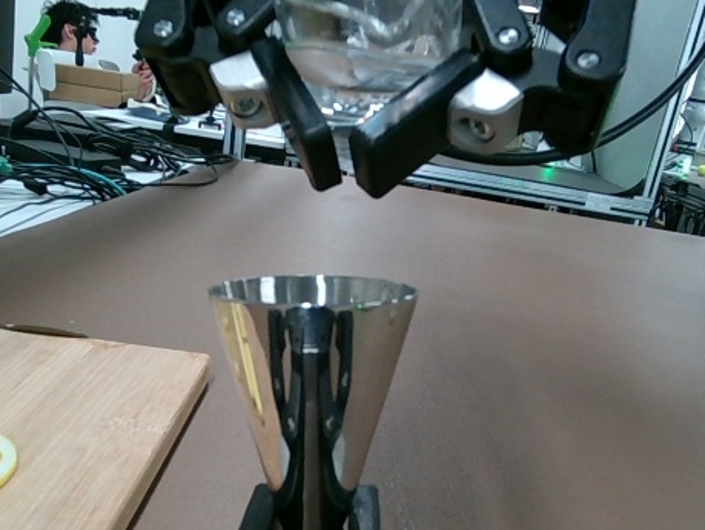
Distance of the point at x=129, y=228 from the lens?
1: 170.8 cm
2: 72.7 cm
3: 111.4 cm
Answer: 2
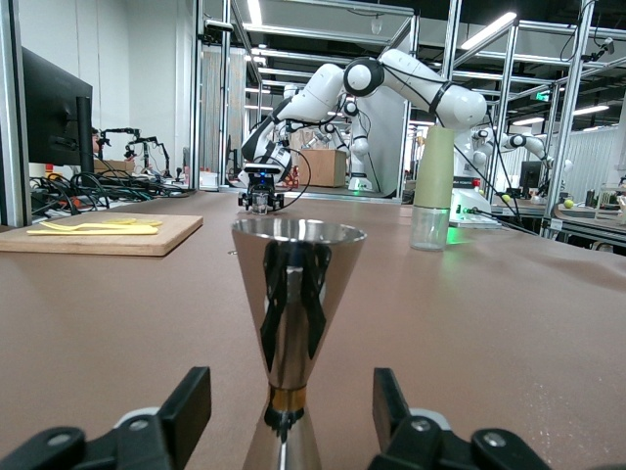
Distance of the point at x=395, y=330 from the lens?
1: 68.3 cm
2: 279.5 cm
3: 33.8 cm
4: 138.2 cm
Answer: 3
